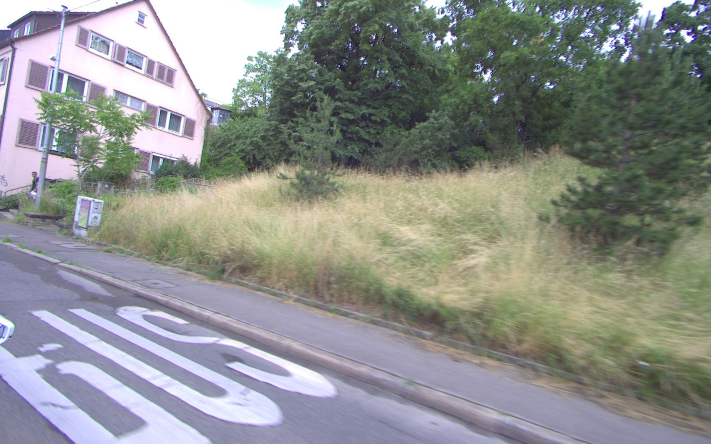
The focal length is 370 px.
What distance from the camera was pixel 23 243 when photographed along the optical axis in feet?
33.8

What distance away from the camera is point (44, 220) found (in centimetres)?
1472

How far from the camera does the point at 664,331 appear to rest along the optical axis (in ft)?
16.8

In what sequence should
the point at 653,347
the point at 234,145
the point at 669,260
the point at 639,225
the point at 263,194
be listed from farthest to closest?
1. the point at 234,145
2. the point at 263,194
3. the point at 639,225
4. the point at 669,260
5. the point at 653,347

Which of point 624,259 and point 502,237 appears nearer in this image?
point 624,259

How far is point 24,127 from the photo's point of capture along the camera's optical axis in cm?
1874

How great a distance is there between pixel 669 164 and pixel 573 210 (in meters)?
1.84

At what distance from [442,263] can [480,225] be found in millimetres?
2964

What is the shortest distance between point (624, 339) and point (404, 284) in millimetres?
3246

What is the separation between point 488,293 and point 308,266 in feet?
11.5

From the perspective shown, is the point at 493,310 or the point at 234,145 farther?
the point at 234,145

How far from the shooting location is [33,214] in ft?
49.5

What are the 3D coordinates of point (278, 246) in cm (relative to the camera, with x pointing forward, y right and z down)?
(788, -170, 29)

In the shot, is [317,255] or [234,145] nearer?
[317,255]

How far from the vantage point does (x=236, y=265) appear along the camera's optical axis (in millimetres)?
8077

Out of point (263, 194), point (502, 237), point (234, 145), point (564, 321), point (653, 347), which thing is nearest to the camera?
point (653, 347)

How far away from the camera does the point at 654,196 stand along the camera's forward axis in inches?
264

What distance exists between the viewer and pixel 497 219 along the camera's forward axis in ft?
31.1

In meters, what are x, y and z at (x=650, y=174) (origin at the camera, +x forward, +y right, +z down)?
(7.68, 6.16, -1.17)

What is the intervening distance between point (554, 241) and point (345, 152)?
17237 mm

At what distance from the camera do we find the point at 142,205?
40.5 feet

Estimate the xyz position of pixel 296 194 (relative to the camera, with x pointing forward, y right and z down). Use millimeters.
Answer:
(16549, -2747, -1616)

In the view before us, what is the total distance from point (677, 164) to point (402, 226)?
5.71 m
